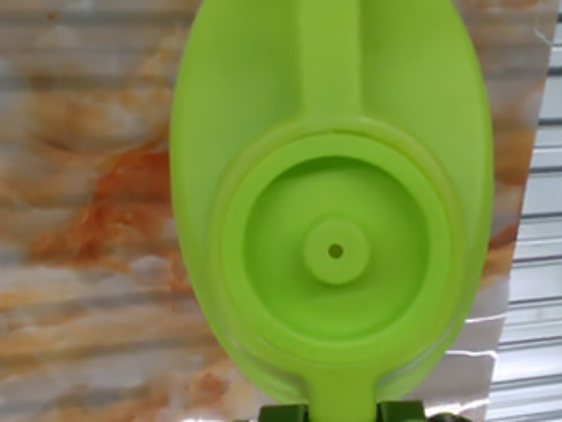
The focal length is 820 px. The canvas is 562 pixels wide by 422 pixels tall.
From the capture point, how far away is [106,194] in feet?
1.87

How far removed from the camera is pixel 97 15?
522mm

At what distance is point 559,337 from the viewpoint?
0.71 meters

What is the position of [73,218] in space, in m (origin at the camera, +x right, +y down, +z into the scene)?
(-0.140, 0.005, 0.572)

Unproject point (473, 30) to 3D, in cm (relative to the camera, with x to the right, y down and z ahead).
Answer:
(13.7, -12.9, 57.7)

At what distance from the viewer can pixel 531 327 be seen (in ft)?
2.29

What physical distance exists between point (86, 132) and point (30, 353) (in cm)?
17.0

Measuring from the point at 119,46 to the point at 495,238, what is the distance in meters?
0.32

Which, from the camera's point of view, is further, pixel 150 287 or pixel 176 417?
pixel 176 417

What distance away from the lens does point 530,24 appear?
23.02 inches

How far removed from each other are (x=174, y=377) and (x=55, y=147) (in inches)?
7.94

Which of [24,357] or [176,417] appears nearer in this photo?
[24,357]

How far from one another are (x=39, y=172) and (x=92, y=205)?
4.0cm

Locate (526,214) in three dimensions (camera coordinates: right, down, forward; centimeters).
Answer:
(19.7, 0.3, 65.0)

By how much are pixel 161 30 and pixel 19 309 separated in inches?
8.63

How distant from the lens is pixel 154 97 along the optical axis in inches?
21.67

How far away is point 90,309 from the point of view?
60.3cm

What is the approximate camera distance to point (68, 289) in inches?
23.31

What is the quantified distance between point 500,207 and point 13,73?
0.37 metres

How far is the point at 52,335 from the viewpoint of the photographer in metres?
0.60
